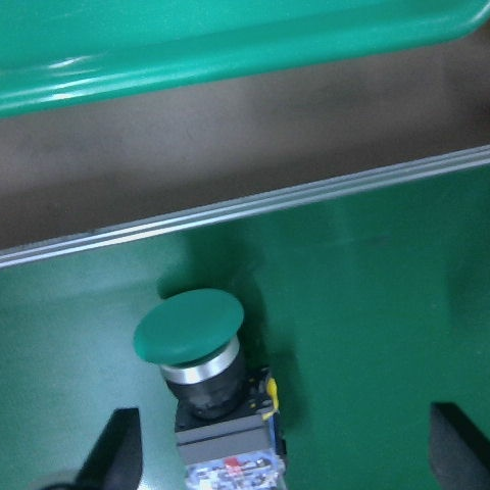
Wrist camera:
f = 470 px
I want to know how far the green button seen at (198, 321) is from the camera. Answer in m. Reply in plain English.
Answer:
The range from the camera to the green button seen at (198, 321) is 0.166 m.
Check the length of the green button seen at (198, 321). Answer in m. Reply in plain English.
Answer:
Physically, the green button seen at (198, 321) is about 0.040 m in length.
